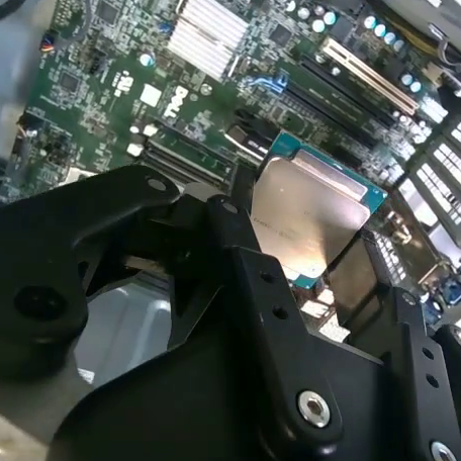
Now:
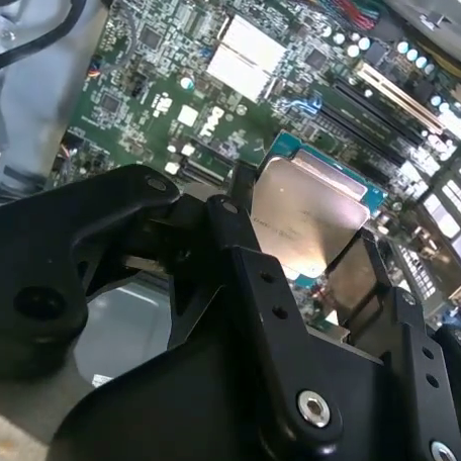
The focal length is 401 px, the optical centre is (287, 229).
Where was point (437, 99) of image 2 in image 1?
[408, 78]
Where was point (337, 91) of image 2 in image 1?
[303, 69]
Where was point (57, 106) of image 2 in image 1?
[14, 85]
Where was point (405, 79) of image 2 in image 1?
[375, 57]
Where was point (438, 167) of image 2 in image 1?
[413, 150]
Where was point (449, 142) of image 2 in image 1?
[422, 123]
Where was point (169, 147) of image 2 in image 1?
[132, 128]
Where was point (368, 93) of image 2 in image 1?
[336, 71]
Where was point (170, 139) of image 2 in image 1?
[133, 120]
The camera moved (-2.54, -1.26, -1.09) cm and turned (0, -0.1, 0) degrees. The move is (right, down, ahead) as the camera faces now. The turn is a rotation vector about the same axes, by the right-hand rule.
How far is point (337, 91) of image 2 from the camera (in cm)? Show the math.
Match in image 1: (303, 69)
Lens distortion: small
With the camera's turn undone = (303, 69) rotated by (0, 0.1, 0) degrees = (304, 69)
Disparity in x = 304 - 337 = -33 px
Pixels from centre = 304 - 287 = 17 px
Depth = (focal length × move right - pixels from centre × move ahead) / disparity = (401 × (-2.54) - 17 × (-1.09)) / (-33) = (-1018.54 - (-18.53)) / (-33) = -1000.01 / (-33) = 30.3 cm
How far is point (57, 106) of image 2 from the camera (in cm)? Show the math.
Match in image 1: (14, 85)
Lens distortion: small
With the camera's turn undone = (14, 85) rotated by (0, 0.1, 0) degrees = (15, 85)
Disparity in x = 15 - 57 = -42 px
Pixels from centre = 15 - 287 = -272 px
Depth = (focal length × move right - pixels from centre × move ahead) / disparity = (401 × (-2.54) - (-272) × (-1.09)) / (-42) = (-1018.54 - 296.48) / (-42) = -1315.02 / (-42) = 31.3 cm
